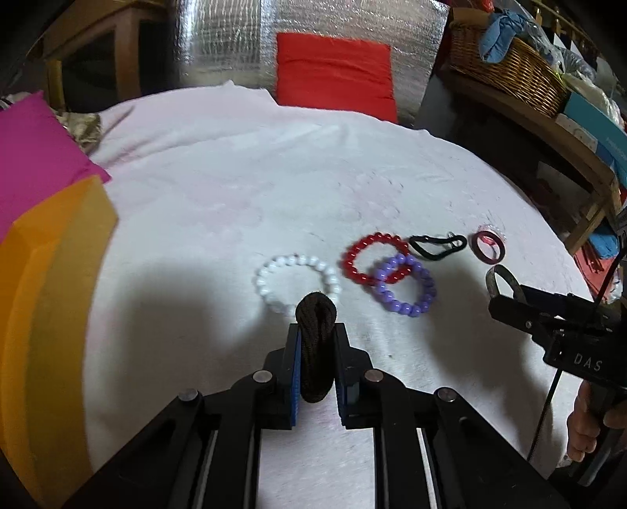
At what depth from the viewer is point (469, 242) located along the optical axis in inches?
9.61

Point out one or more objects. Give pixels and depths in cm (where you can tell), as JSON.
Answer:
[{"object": "white bead bracelet", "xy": [262, 280]}, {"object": "pale pink cloth", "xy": [235, 176], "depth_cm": 27.2}, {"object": "magenta cushion", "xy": [31, 149]}, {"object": "red bead bracelet", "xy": [350, 257]}, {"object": "red cushion", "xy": [333, 71], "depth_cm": 55.6}, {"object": "black hair tie", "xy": [431, 257]}]

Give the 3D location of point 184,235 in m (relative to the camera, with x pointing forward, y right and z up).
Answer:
(0.203, -0.122, 0.032)

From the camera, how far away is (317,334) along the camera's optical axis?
114 millimetres

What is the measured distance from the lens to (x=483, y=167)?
483 mm

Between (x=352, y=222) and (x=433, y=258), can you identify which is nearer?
(x=433, y=258)

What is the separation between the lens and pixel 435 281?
0.201 m

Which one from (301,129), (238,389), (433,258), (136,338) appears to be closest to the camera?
(238,389)

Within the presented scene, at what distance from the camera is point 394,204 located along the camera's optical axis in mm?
266

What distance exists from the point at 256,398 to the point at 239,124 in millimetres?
460

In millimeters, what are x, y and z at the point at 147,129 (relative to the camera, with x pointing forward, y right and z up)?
(331, -328, 278)

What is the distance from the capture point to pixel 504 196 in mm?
387

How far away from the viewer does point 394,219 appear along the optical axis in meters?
0.249

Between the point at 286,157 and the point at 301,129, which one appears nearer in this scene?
the point at 286,157

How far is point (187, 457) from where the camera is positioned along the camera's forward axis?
0.043 metres

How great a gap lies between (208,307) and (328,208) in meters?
0.155

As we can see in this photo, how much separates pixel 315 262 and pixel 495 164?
1045 millimetres

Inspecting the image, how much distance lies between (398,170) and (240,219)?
0.810ft
